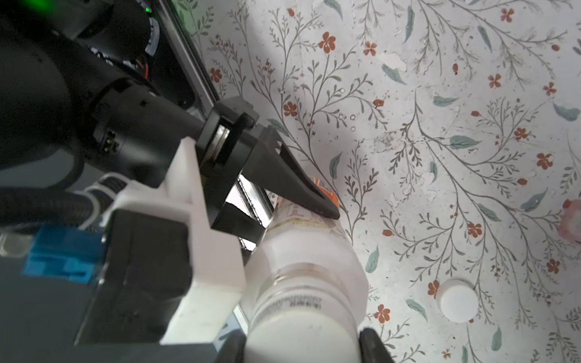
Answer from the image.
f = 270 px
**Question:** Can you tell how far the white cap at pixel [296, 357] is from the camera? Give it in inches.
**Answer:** 3.3

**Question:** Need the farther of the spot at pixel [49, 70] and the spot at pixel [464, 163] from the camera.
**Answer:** spot at pixel [464, 163]

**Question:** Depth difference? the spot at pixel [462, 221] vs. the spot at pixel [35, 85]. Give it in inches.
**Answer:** 6.0

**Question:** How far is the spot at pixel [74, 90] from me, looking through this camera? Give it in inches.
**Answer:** 5.9

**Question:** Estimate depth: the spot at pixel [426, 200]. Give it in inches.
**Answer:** 11.2

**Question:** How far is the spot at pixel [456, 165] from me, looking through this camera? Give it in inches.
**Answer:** 11.0

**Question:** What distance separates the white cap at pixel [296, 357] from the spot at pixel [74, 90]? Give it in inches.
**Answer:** 6.5

